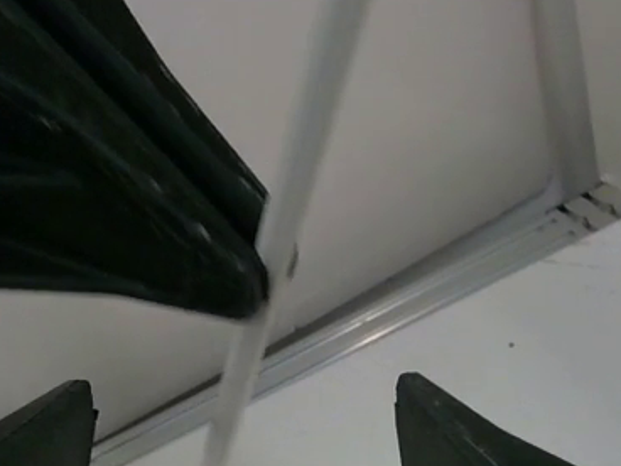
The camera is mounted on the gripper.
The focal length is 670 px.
[request] Please report the distance between the lens and pixel 225,294. In cm, please.
[reply] 11.8
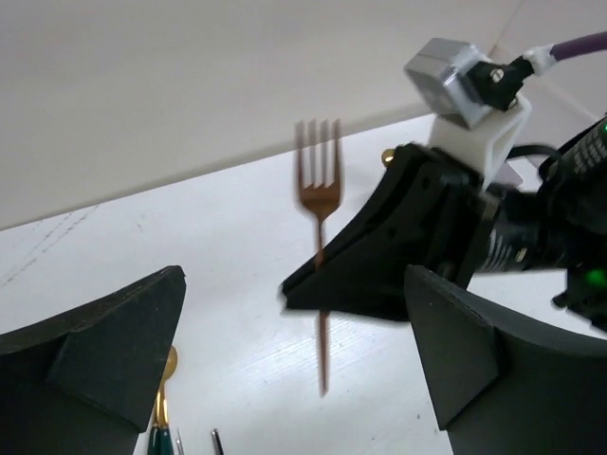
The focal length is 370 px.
[request] Please report the distance between the lens and pixel 62,354. In cm, please.
[reply] 7.7
